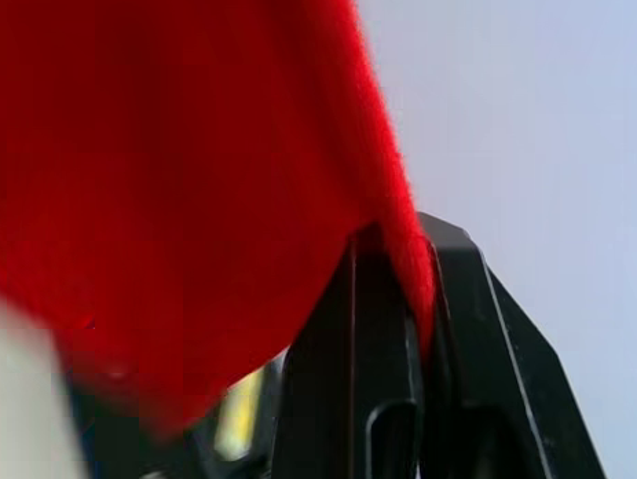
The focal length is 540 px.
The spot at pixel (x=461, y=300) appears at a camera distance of 2.5 inches.
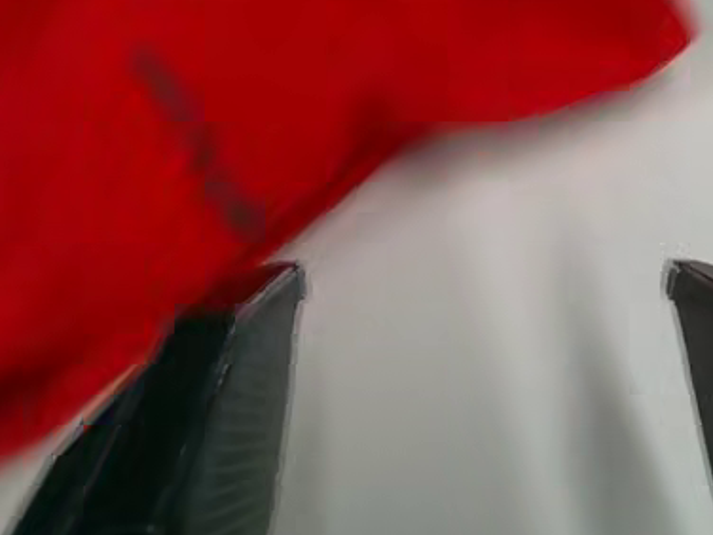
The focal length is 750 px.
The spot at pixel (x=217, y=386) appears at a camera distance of 2.8 inches.
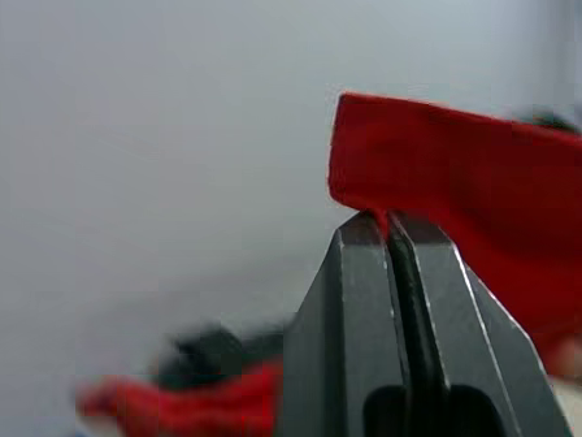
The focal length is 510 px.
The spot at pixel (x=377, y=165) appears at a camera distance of 4.4 inches.
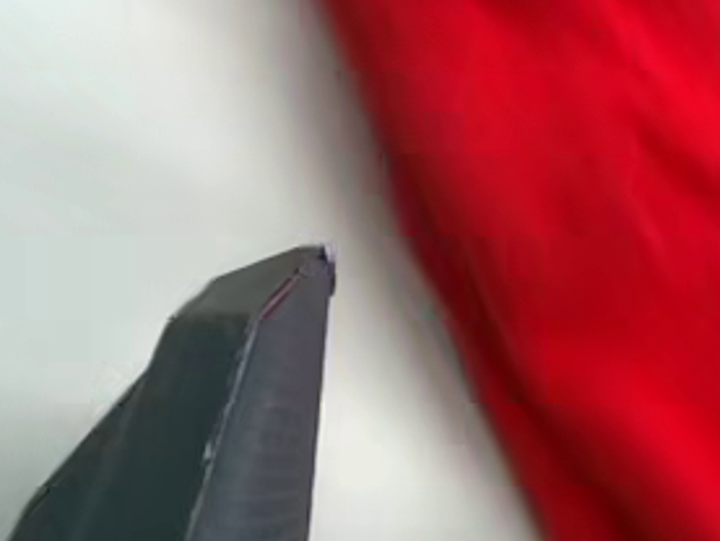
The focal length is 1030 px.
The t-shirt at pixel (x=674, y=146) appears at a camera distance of 5.7 inches.
